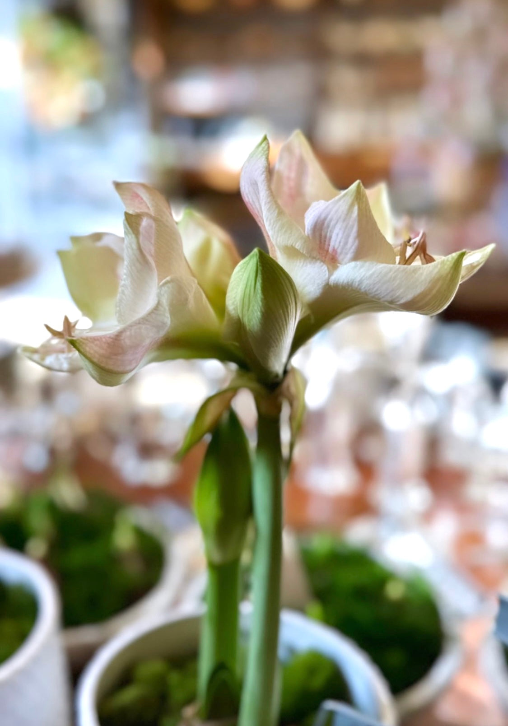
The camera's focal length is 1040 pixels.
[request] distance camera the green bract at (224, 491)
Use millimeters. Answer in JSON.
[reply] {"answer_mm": 655}
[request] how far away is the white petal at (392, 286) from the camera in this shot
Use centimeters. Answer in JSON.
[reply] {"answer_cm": 57.7}
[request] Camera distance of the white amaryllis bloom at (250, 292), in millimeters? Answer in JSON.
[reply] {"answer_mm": 585}
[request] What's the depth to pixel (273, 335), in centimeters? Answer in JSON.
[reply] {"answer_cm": 59.8}
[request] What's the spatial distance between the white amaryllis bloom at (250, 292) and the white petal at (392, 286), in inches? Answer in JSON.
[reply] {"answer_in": 3.1}
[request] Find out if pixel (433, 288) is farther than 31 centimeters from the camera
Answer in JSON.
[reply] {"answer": true}
